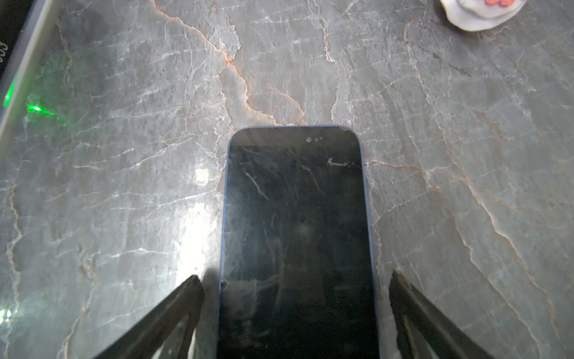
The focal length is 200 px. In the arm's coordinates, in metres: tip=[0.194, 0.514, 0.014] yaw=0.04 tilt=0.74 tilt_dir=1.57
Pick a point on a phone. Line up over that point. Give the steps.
Phone: at (297, 293)
Spot straight below the gripper: (292, 287)
Gap right in the image ≈ 0.003 m
Gap up in the image ≈ -0.002 m
Image right, in the arm's axes = (cos(yaw), sin(yaw)) = (cos(0.04), sin(0.04)) = (0.999, 0.040)
Image up, in the arm's axes = (-sin(yaw), cos(yaw)) = (-0.040, 0.999)
Move = gap right · image right + gap up · image up = 0.003 · (0.999, 0.040) + (-0.002) · (-0.040, 0.999) = (0.003, -0.002) m
Target = tip + move = (0.194, 0.514) + (0.003, -0.002) = (0.197, 0.512) m
Distance to move = √(0.003² + (-0.002)²) = 0.004 m
Already lined up (within 0.02 m)? 0.004 < 0.02, so yes
